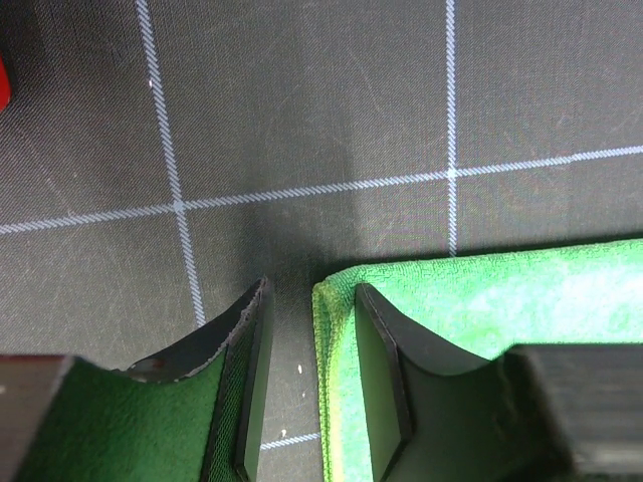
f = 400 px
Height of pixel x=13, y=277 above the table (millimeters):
0
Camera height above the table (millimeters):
145
